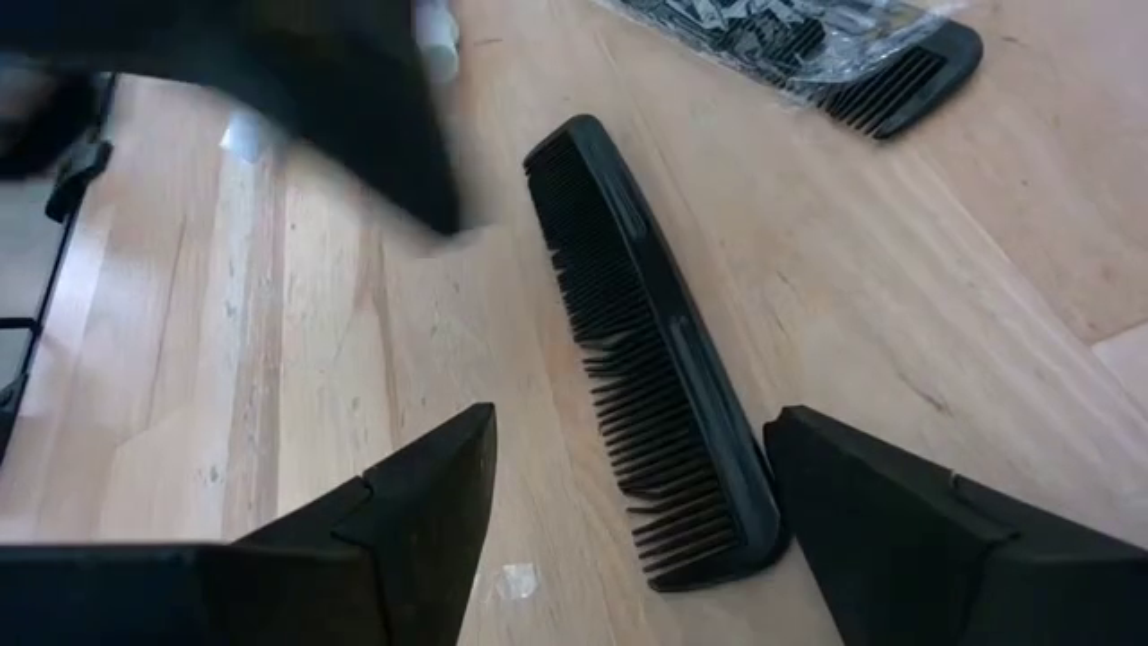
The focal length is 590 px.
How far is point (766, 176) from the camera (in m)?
0.13
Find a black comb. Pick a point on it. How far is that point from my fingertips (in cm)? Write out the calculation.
Where the fingertips would meet: at (631, 423), depth ≈ 10.9 cm
Black comb: at (650, 356), depth ≈ 12.7 cm
Forward = object depth - fingertip depth = 12.7 - 10.9 = 1.8 cm
Right of the fingertips ≈ 0.6 cm
Down from the fingertips ≈ -1.2 cm
Distance = √(forward² + right² + down²) = √(1.8² + 0.6² + (-1.2)²) = 2.2 cm
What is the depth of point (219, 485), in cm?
18.3
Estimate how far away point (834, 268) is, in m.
0.12
